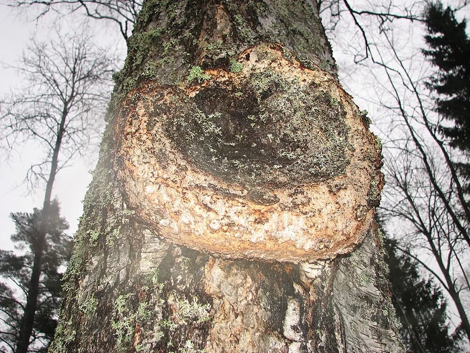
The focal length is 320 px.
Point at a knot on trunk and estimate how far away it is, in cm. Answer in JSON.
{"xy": [251, 160], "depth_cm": 44.7}
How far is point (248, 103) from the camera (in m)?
0.47
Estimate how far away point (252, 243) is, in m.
0.37
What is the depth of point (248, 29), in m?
0.54
